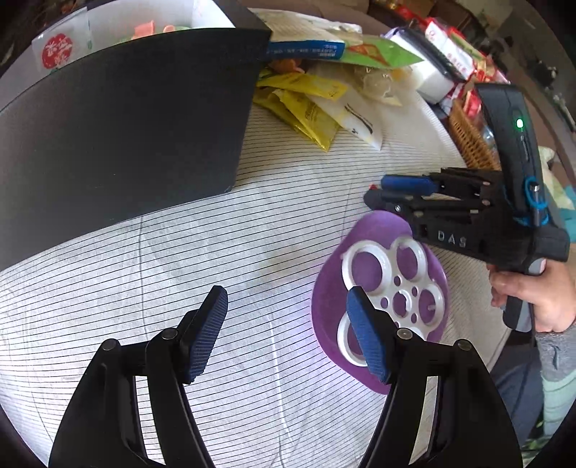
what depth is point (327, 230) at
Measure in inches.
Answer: roughly 6.7 in
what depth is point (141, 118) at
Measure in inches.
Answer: roughly 2.6 in
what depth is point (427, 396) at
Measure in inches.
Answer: roughly 5.5 in
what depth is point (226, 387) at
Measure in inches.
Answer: roughly 4.3 in
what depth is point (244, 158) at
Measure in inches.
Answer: roughly 6.7 in
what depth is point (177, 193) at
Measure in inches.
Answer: roughly 5.0 in
